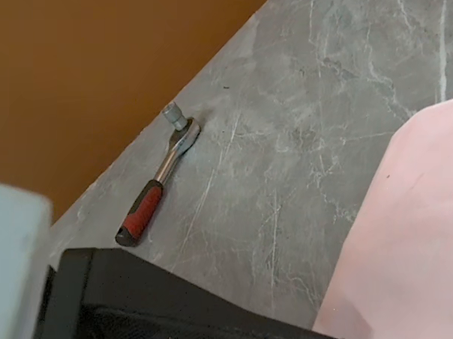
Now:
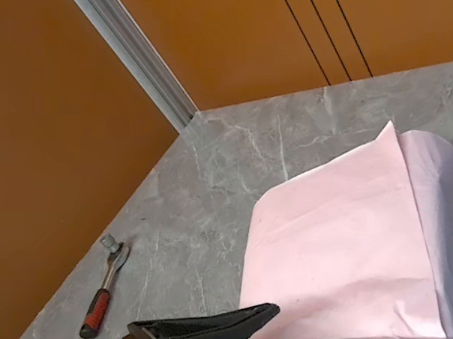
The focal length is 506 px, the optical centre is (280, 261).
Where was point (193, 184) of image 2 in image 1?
[298, 48]
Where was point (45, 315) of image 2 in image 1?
[95, 190]
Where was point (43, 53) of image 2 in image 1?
out of view
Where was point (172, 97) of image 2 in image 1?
out of view
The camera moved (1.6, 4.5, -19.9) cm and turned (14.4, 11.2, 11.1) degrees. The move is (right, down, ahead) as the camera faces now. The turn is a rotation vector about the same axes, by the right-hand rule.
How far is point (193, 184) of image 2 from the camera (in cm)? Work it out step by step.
Match in image 1: (298, 48)
Lens distortion: small, but non-square pixels can throw off triangulation
Depth by eye ≈ 72.5 cm
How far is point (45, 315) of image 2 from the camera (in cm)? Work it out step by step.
Match in image 1: (95, 190)
Lens distortion: small, but non-square pixels can throw off triangulation
Depth by eye ≈ 73.0 cm
